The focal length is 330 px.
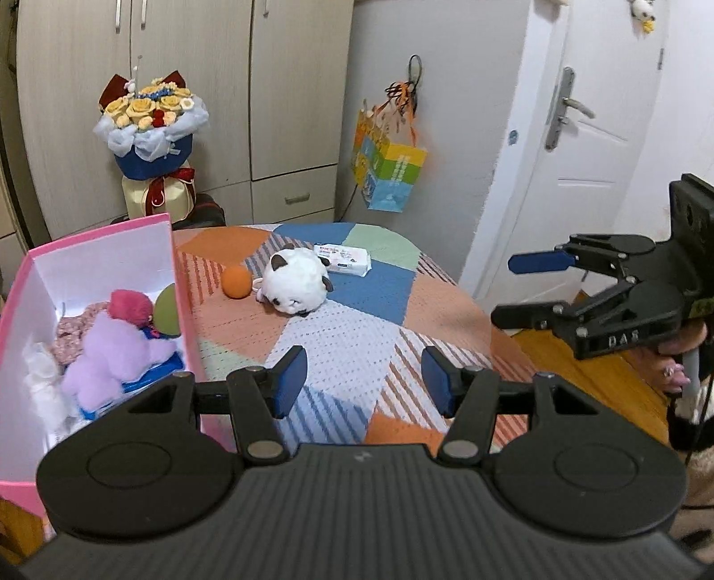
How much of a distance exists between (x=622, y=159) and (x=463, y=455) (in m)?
1.366

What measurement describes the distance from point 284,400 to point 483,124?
2.361 feet

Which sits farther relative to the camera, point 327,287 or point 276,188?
point 276,188

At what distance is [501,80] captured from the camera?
22.32 inches

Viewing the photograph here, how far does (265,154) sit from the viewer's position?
3.308 feet

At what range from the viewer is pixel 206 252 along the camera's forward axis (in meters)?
0.471

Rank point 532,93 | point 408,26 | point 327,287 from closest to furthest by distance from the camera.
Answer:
point 327,287 < point 532,93 < point 408,26

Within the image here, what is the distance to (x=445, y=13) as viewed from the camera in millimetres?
613

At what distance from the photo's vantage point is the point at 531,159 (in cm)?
68.9

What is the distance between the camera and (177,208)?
0.722m

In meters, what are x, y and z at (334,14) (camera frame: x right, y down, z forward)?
(-0.081, -0.834, 0.822)

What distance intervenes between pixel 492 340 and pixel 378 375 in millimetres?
165

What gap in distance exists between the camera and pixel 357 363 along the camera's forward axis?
348 mm

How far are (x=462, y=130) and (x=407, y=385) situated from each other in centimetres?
61.4

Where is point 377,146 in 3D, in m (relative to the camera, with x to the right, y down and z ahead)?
(0.044, -0.325, 0.799)

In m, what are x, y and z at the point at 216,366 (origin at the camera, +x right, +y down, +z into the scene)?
(-0.150, 0.096, 0.317)

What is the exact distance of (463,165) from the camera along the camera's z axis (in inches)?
28.68

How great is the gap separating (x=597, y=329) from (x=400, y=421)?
20.8cm

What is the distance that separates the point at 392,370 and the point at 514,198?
0.599 metres

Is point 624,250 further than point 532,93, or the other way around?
point 532,93

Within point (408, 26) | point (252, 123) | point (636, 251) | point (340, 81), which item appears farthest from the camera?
point (340, 81)

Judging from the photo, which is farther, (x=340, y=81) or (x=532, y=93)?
(x=340, y=81)

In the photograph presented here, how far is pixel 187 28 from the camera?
613mm
